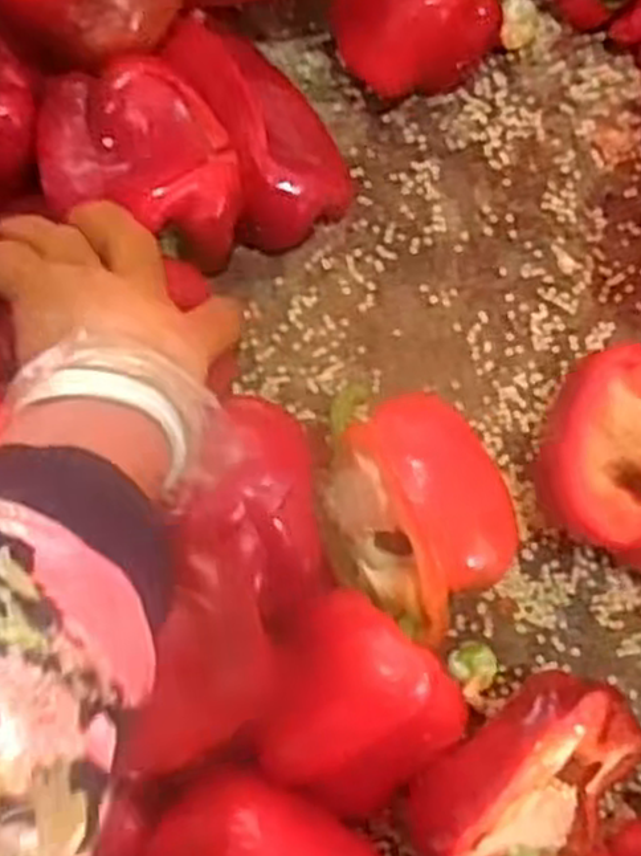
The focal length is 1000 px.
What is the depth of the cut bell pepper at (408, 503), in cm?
49.2
